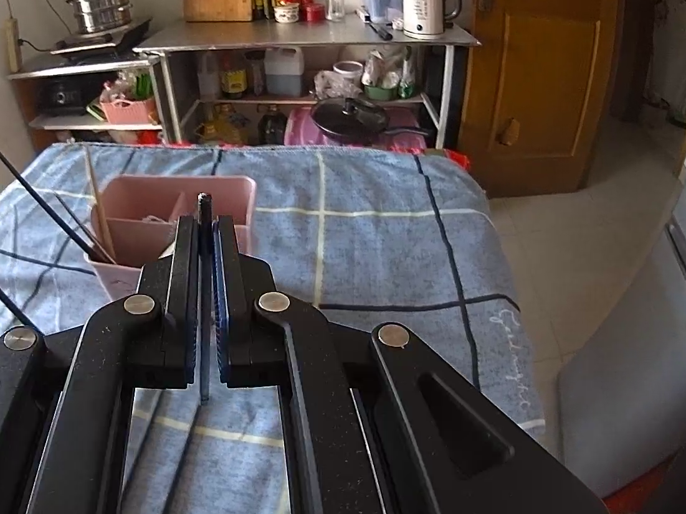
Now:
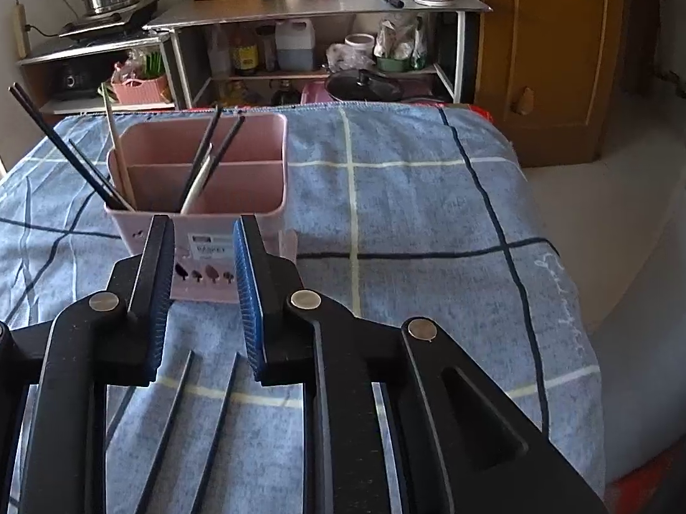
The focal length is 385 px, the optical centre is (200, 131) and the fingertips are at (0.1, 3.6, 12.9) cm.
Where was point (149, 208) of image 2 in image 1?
[127, 260]
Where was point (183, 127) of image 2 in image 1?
[159, 183]
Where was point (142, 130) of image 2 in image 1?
[121, 184]
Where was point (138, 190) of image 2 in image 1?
[117, 238]
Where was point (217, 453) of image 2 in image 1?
[180, 478]
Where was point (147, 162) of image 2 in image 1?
[124, 216]
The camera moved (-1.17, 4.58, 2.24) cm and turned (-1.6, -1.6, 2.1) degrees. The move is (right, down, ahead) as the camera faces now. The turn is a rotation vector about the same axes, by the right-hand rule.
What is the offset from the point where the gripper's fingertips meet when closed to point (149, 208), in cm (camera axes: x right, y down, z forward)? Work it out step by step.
In image 1: (127, 260)
Lens distortion: too large to triangulate
Depth by eye ≈ 33.8 cm
Right of the camera = (x - centre x) · depth / focal length = (149 - 200) · 33.8 / 385 = -4.5 cm
Down from the camera = (y - centre y) · depth / focal length = (208 - 131) · 33.8 / 385 = 6.8 cm
Offset = (right, down, depth) - fingertips = (-4.5, 6.8, 33.8) - (0.1, 3.6, 12.9) = (-4.6, 3.2, 20.9) cm
Is that point where the fingertips would close? no
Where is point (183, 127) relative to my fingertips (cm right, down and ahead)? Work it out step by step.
In image 1: (159, 183)
Lens distortion: small
Corrected for the turn = (159, 183) rotated by (1.6, 1.6, -2.1) degrees = (172, 173)
Parallax in y = 173 - 127 = 46 px
Pixels from centre = 173 - 131 = 42 px
Depth = (focal length · move down - pixels from centre · move ahead) / parallax = (385 · 4.58 - 42 · 2.24) / 46 = (1763.3 - 94.08) / 46 = 1669.22 / 46 = 36.3 cm
Right of the camera = (x - centre x) · depth / focal length = (183 - 200) · 36.3 / 385 = -1.6 cm
Down from the camera = (y - centre y) · depth / focal length = (127 - 131) · 36.3 / 385 = -0.4 cm
Offset = (right, down, depth) - fingertips = (-1.6, -0.4, 36.3) - (0.1, 3.6, 12.9) = (-1.7, -4.0, 23.4) cm
Is that point where the fingertips would close? no
